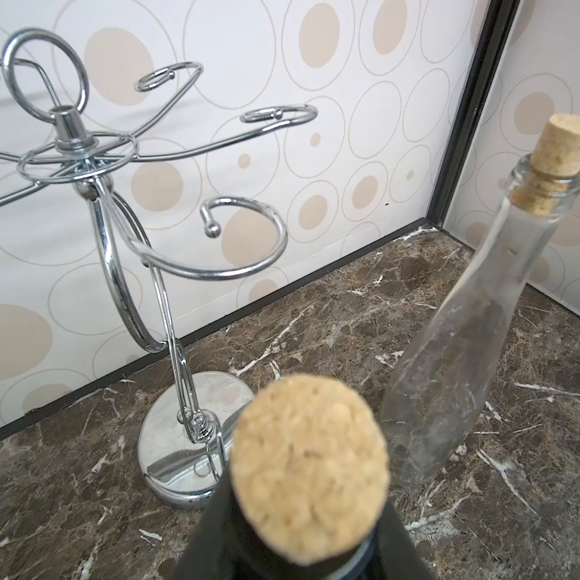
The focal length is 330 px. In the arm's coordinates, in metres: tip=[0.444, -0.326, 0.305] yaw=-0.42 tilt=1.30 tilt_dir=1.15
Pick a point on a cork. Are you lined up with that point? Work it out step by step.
Cork: pixel (310, 452)
Spot straight below the gripper: (296, 472)
Offset right in the image ≈ 0.003 m
Offset up in the image ≈ -0.012 m, after correcting for the viewing angle (in raw pixels, the point is above the landing spot)
Image right, in the arm's axes = (cos(yaw), sin(yaw)) = (cos(-0.42), sin(-0.42)) = (0.913, -0.408)
Image up, in the arm's axes = (-sin(yaw), cos(yaw)) = (0.408, 0.913)
Move = offset right × image right + offset up × image up = 0.003 × (0.913, -0.408) + (-0.012) × (0.408, 0.913) = (-0.002, -0.012) m
New position = tip + move = (0.444, -0.326) + (-0.002, -0.012) = (0.442, -0.338) m
Distance to move = √((-0.002)² + (-0.012)²) = 0.012 m
Lined up (within 0.02 m)? 0.012 < 0.02, so yes
